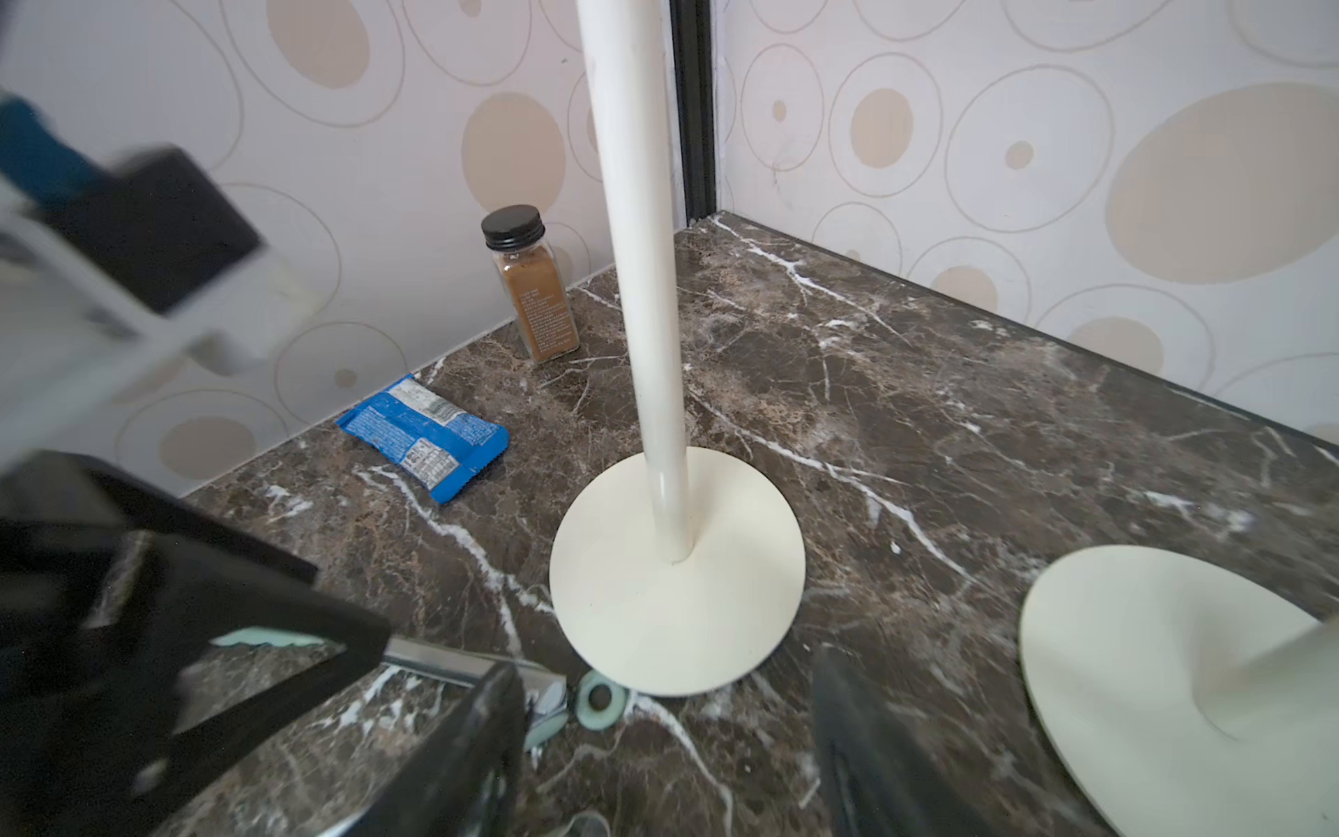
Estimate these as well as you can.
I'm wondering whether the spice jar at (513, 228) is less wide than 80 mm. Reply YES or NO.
YES
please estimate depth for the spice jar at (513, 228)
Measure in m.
I'd estimate 0.322 m.
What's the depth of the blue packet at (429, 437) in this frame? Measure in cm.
32.8 cm, roughly.
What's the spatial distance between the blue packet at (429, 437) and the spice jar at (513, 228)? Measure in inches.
Looks like 5.8 in.
